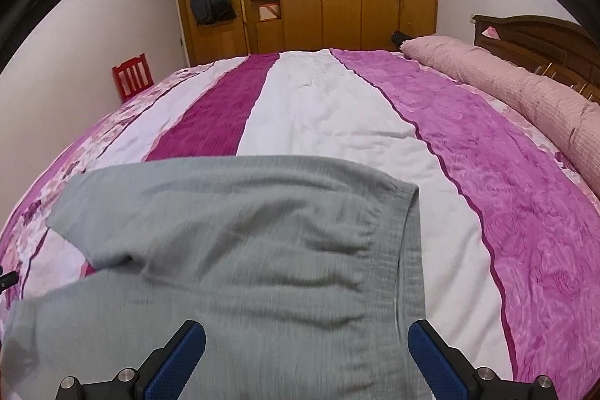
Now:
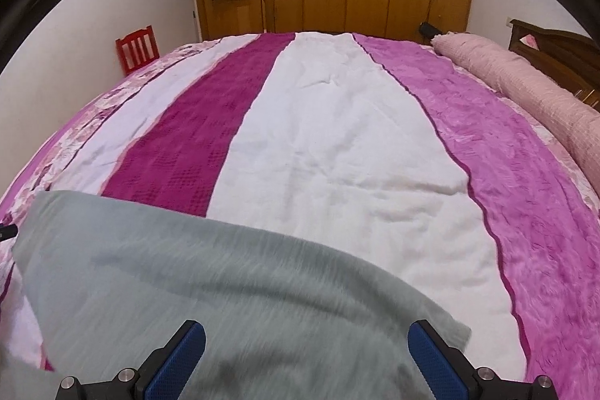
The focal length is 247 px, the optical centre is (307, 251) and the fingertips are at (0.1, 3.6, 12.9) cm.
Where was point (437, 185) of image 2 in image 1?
[392, 132]
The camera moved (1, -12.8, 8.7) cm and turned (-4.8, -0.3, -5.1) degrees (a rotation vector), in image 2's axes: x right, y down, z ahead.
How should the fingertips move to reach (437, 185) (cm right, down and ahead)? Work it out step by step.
In image 1: (392, 132)
Lens distortion: too large to triangulate
Estimated depth ≈ 23.0 cm
Right of the camera ≈ 13.9 cm
Down from the camera ≈ -7.1 cm
From the fingertips = (right, down, depth) - fingertips = (13.9, -7.1, 23.0) - (0.1, 3.6, 12.9) = (13.8, -10.7, 10.1) cm
If I closed now, would that point be between the fingertips? no
